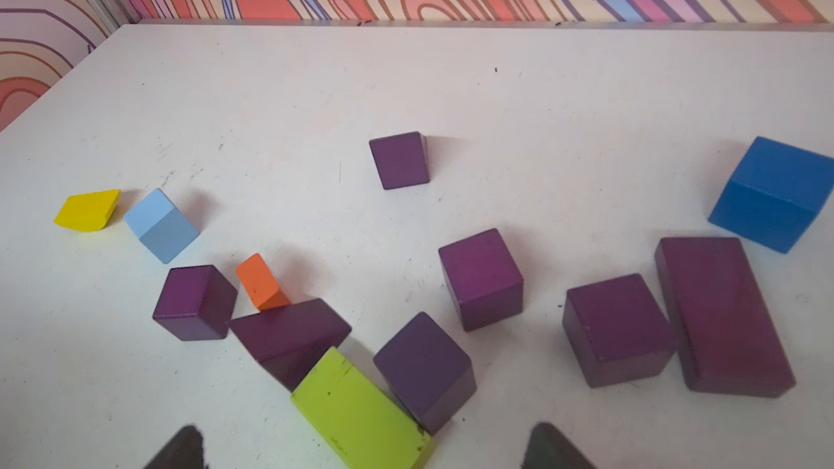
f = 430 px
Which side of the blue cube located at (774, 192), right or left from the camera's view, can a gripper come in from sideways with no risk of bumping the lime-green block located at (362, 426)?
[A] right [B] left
[A] right

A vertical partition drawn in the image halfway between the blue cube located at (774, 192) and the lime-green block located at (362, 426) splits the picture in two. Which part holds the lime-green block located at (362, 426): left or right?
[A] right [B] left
[B] left

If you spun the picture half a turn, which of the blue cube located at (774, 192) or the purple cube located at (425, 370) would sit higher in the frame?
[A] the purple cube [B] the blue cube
[A] the purple cube

